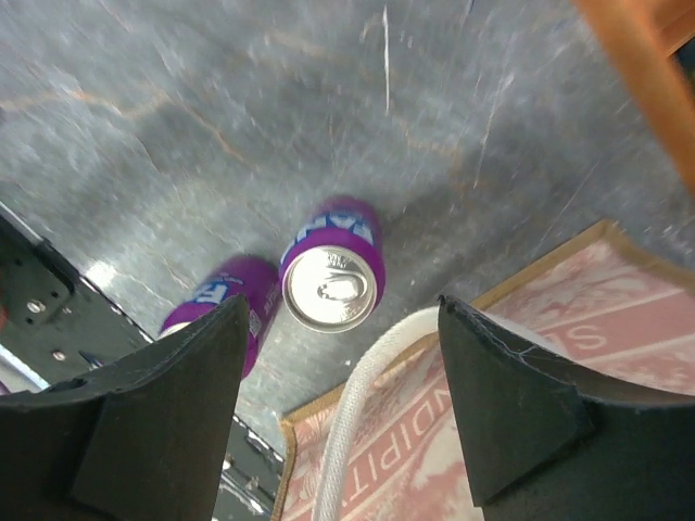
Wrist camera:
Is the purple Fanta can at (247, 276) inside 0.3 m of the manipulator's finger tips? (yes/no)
yes
